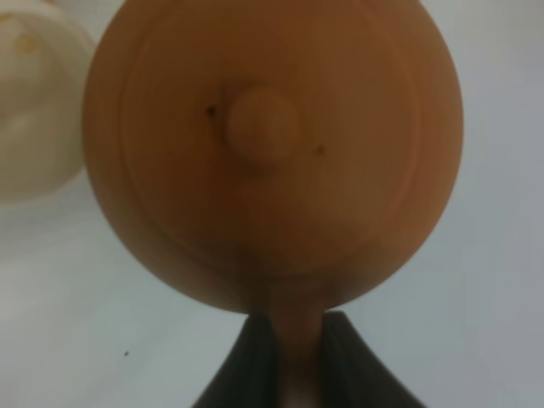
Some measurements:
the spot at x=427, y=376 z distance from camera	45.0 centimeters
the spot at x=449, y=276 to the spot at x=381, y=295 dist	5.9 centimeters
the spot at x=457, y=31 z-depth	38.0 centimeters
the spot at x=449, y=276 depth from viewpoint	42.5 centimeters
the spot at x=50, y=356 z distance from camera	24.4 centimeters
larger camera distance the spot at x=381, y=295 or the spot at x=495, y=48	the spot at x=381, y=295
the spot at x=333, y=329 depth estimate	10.4 centimeters
